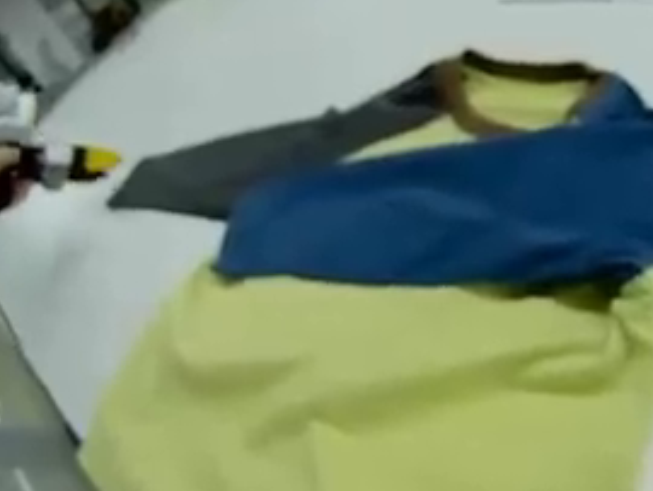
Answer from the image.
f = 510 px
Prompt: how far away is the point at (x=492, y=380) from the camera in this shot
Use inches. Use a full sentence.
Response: The point at (x=492, y=380) appears at a camera distance of 8.9 in.

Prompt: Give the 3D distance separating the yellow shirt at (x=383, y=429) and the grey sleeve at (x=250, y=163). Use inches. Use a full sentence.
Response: The distance of the yellow shirt at (x=383, y=429) from the grey sleeve at (x=250, y=163) is about 12.5 in.

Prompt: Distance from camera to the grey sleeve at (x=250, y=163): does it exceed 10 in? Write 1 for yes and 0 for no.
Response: 1

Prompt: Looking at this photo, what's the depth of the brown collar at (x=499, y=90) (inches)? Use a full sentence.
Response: Measured from the camera, the brown collar at (x=499, y=90) is 14.6 in away.

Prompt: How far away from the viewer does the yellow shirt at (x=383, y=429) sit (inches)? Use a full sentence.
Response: The distance between the lens and the yellow shirt at (x=383, y=429) is 9.5 in.

